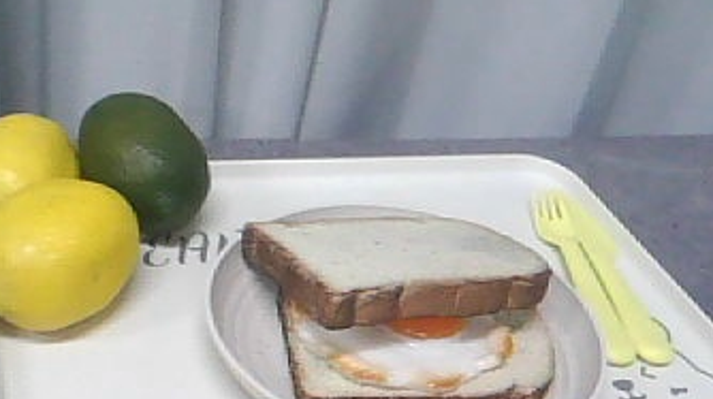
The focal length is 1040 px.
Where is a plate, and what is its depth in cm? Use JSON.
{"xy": [244, 321], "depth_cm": 53.1}
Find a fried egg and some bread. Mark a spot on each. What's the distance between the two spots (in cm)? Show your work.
Fried egg: pixel (430, 355), depth ≈ 49.3 cm
Bread: pixel (372, 269), depth ≈ 48.8 cm
Difference in the image plane ≈ 4.8 cm
Depth difference = 49.3 - 48.8 = 0.5 cm
Distance = √(difference in the image plane² + depth difference²) = √(4.8² + 0.5²) = 4.8 cm
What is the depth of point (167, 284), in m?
0.544
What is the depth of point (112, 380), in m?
0.480
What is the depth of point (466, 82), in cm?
77.2
